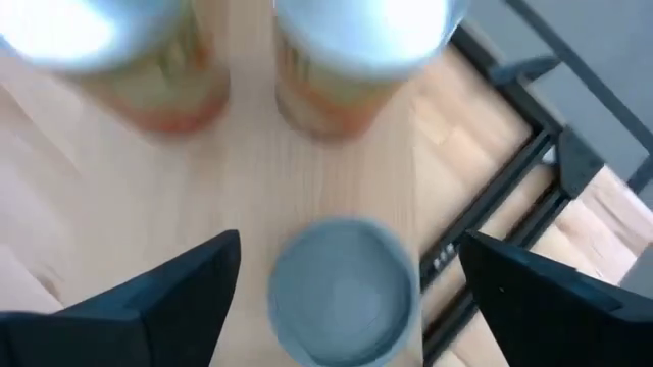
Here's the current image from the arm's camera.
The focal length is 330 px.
the surface at (190, 317) vs the surface at (109, 74) farther: the surface at (109, 74)
the surface at (258, 161) depth estimate: 7.7 inches
more remote of the surface at (431, 42) and the surface at (402, 325): the surface at (402, 325)
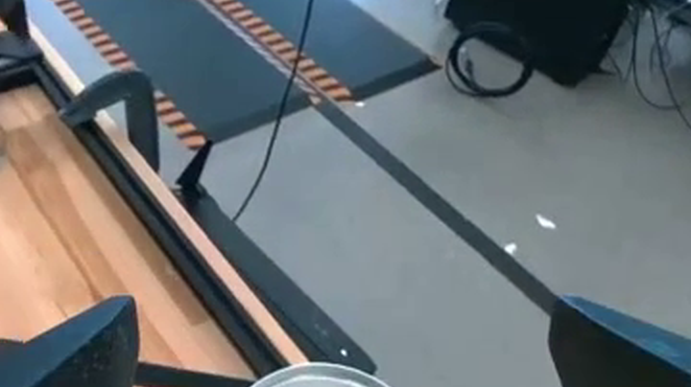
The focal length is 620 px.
the surface at (91, 22) vs the surface at (382, 271) farther: the surface at (91, 22)
the surface at (352, 196) depth estimate: 71.5 inches
more remote of the surface at (663, 2) and the surface at (467, 146): the surface at (663, 2)
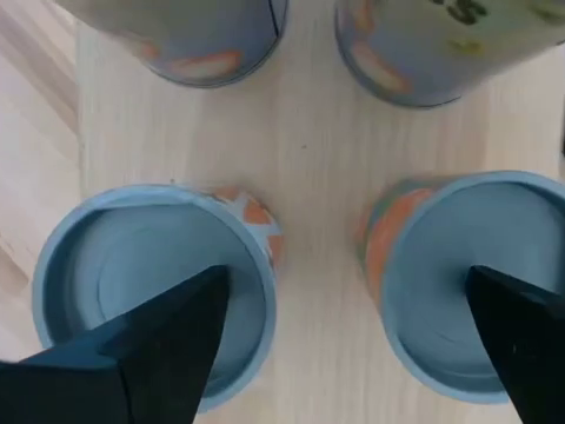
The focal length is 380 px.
the surface at (225, 220) vs the surface at (524, 121) farther: the surface at (524, 121)
the surface at (62, 66) depth estimate: 12.1 inches
more remote of the surface at (181, 322) and the surface at (173, 269): the surface at (173, 269)
